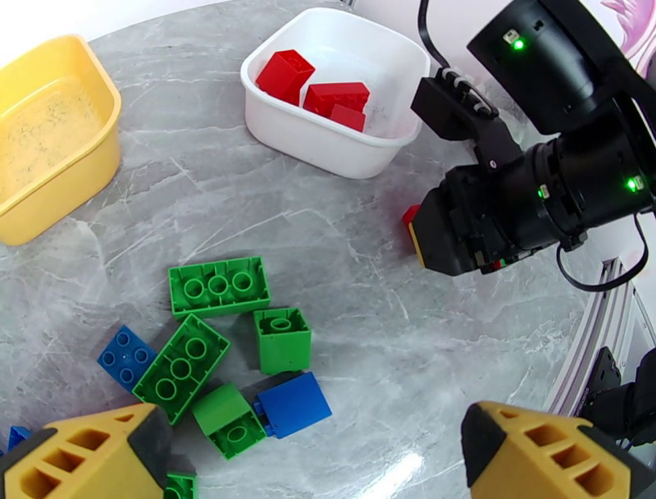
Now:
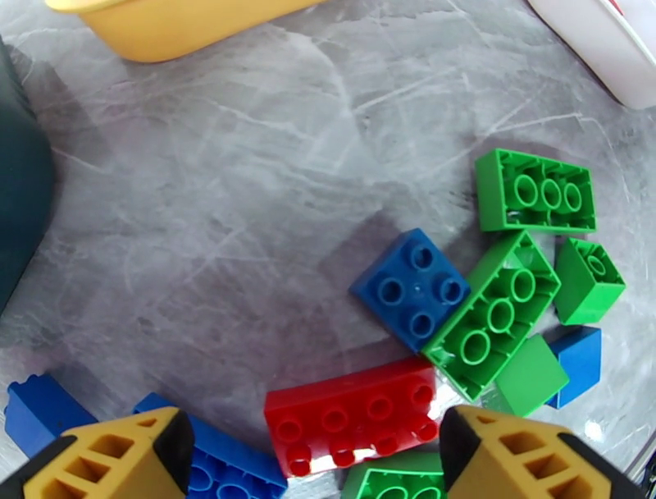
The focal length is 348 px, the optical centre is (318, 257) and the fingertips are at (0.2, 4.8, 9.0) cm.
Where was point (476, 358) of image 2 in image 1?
[169, 396]
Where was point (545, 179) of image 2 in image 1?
[214, 276]
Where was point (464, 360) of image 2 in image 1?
[160, 397]
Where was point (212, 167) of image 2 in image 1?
[43, 305]
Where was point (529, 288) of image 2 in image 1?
[203, 349]
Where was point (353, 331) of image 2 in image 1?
[112, 389]
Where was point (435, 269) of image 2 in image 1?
[132, 344]
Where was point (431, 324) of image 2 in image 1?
[132, 375]
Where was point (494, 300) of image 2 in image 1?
[174, 359]
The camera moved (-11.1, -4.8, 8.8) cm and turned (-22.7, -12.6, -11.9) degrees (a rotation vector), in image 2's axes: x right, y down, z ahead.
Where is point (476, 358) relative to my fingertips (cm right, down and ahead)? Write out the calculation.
Same point in image 1: (169, 396)
Lens distortion: too large to triangulate
Estimated depth ≈ 11.5 cm
Right of the camera ≈ 5.9 cm
Down from the camera ≈ 3.8 cm
From the fingertips = (right, down, depth) − fingertips = (5.9, 3.8, 11.5) − (0.2, 4.8, 9.0) = (5.7, -1.0, 2.5) cm
Between the fingers? no
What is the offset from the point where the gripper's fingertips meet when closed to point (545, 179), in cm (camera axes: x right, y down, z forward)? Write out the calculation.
Same point in image 1: (214, 276)
Lens distortion: too large to triangulate
Estimated depth ≈ 12.4 cm
Right of the camera ≈ 10.1 cm
Down from the camera ≈ -3.4 cm
From the fingertips = (right, down, depth) − fingertips = (10.1, -3.4, 12.4) − (0.2, 4.8, 9.0) = (9.9, -8.2, 3.4) cm
Between the fingers? no
